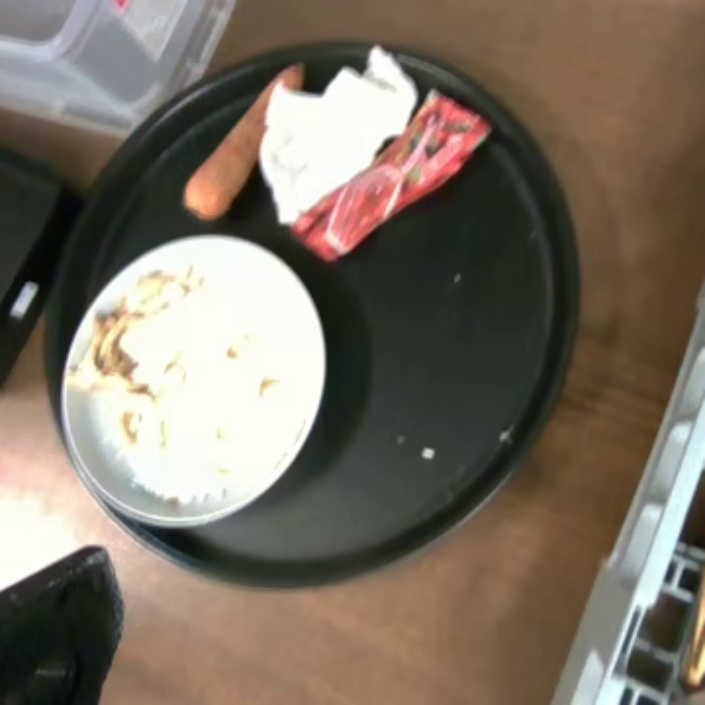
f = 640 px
I want to know how far the red wrapper is from the camera.
~16.6 inches
Looking at the image, is the carrot situated on the gripper's left or right?
Left
Report the distance the carrot lies ahead of the fingertips along the gripper's heading.
~14.5 inches
how far up or down should you move the gripper, in its own frame, to line up on the red wrapper?
Up 0.6 inches
